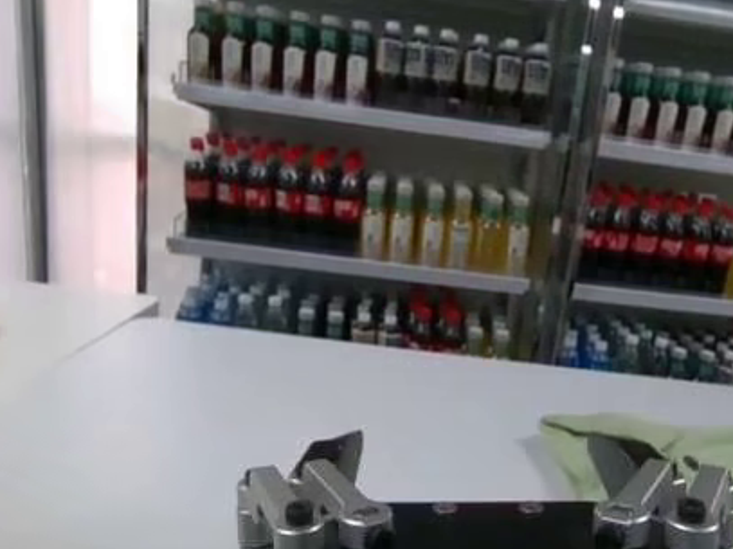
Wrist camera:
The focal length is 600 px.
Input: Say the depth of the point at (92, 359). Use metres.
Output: Estimated at 0.59 metres.
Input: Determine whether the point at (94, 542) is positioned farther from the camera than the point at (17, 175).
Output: no
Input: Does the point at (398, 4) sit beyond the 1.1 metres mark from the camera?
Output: yes
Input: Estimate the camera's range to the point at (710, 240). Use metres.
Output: Looks like 1.44 metres.
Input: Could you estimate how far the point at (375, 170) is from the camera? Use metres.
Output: The depth is 1.77 metres.
